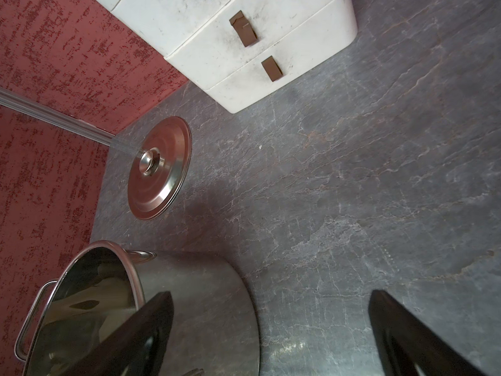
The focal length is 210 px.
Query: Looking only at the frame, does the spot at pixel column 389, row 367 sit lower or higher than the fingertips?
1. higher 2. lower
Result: 2
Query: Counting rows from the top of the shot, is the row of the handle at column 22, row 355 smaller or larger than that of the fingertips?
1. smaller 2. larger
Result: 2
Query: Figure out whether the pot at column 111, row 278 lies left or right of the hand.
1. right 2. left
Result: 2
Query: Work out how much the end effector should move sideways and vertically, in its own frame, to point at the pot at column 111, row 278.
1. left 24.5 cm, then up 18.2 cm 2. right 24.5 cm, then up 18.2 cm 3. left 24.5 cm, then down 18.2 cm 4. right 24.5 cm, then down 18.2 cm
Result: 3
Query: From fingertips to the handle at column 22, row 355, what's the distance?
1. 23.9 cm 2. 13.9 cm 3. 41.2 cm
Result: 3
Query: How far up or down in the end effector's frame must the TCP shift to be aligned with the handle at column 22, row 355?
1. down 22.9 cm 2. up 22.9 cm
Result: 1
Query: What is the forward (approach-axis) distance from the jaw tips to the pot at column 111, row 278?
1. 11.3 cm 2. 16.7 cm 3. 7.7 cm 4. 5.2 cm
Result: 2
